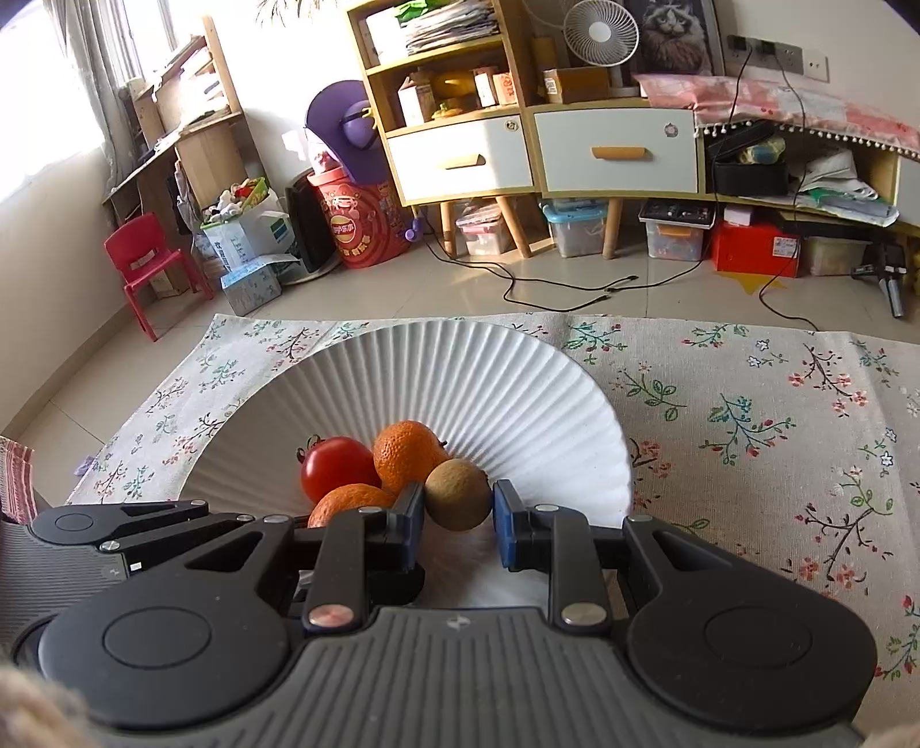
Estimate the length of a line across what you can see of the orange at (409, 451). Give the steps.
Physical span ~ 3.0 cm
Endpoints: (377, 472), (435, 435)
Span in pixels = sqrt((435 - 377)**2 + (472 - 435)**2) = 69 px
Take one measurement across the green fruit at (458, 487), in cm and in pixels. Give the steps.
Physical span ~ 2.4 cm
Endpoints: (458, 459), (458, 531)
Span in pixels = 531 - 459 = 72 px
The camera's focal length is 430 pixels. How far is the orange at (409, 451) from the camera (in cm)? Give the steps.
Distance from the camera = focal length * physical span / span in pixels = 430 * 3.0 / 69 = 18.7 cm
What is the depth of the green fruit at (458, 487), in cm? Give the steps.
Distance from the camera = focal length * physical span / span in pixels = 430 * 2.4 / 72 = 14.3 cm
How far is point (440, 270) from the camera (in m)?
1.180
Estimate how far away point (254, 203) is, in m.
1.362
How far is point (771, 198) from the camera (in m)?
0.688
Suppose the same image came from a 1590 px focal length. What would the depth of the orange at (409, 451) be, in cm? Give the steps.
Distance from the camera = focal length * physical span / span in pixels = 1590 * 3.0 / 69 = 69.1 cm
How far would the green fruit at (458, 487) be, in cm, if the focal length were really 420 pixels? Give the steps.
Distance from the camera = focal length * physical span / span in pixels = 420 * 2.4 / 72 = 14.0 cm
